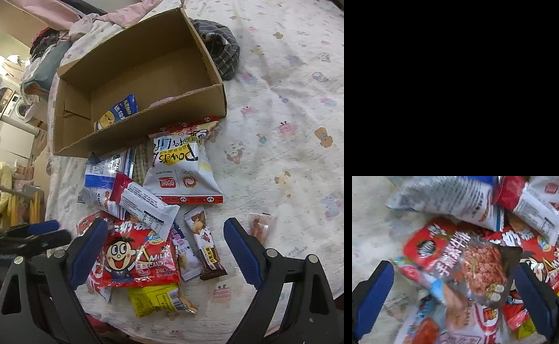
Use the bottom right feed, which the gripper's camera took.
What's the depth of the spot at pixel (x=467, y=237) in this frame (inches)? Answer in JSON.
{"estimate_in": 6.3}

What's the distance to the dark meat-snack pouch at pixel (x=478, y=268) from the camera position (inches)? Answer in JSON.
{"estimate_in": 5.6}

Check: the spot at pixel (x=467, y=283) nearer than 10 inches to camera? Answer in JSON.
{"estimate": true}

Let me know the depth of the spot at pixel (x=467, y=213). Report lengths in inches. Answer in JSON.
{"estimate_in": 6.0}

